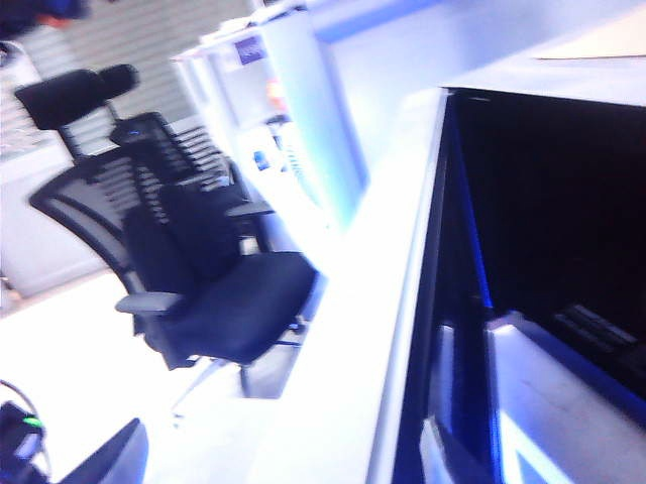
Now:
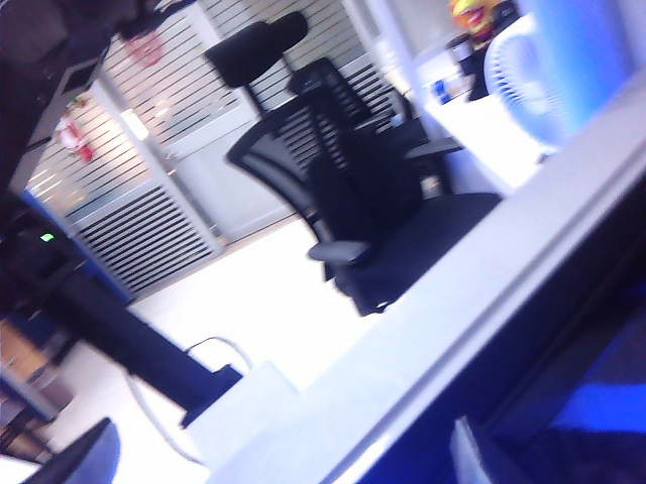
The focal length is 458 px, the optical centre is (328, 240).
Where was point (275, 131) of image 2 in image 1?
[87, 178]
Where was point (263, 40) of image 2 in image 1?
[83, 86]
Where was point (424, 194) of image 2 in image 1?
[242, 250]
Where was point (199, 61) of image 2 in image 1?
[6, 97]
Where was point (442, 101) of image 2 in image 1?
[259, 169]
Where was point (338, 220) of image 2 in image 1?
[152, 271]
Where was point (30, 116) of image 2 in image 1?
moved
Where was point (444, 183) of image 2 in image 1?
[261, 241]
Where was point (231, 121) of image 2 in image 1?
[37, 162]
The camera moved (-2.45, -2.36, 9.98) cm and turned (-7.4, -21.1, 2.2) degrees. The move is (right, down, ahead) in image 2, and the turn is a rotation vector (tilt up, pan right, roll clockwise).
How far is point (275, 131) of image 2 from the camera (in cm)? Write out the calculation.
Match in image 1: (87, 178)
Lens distortion: small
With the camera's turn undone = (87, 178) rotated by (7.4, 21.1, -2.2) degrees = (269, 132)
Parallax in x = 269 − 275 = -6 px, too small to triangulate
Depth by eye ≈ 158.7 cm
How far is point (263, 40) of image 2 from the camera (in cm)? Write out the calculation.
Match in image 1: (83, 86)
Lens distortion: small
With the camera's turn undone = (83, 86) rotated by (7.4, 21.1, -2.2) degrees = (259, 45)
Parallax in y = 45 − 40 = 5 px, too small to triangulate
Depth by eye ≈ 154.7 cm
